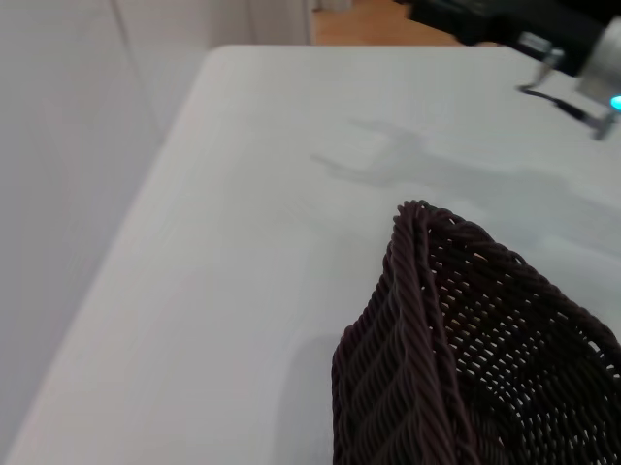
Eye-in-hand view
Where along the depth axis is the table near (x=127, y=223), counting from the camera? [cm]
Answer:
58.3 cm.
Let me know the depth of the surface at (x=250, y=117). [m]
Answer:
0.692 m.
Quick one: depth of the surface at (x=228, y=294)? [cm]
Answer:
51.3 cm.
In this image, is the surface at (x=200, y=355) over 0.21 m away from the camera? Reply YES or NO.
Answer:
YES.
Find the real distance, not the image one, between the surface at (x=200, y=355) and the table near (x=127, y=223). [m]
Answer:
0.179 m.
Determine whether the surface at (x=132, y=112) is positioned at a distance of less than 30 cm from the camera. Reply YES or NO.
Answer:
NO.
